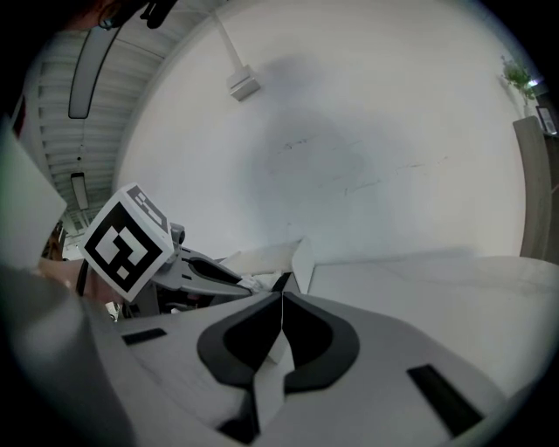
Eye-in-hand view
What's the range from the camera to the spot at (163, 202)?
565 mm.
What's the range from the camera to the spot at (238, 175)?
364 mm.
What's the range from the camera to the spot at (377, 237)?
272 mm.
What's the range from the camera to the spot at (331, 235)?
312 mm.
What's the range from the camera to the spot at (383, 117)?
205 mm.
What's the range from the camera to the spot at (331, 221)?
305 mm.
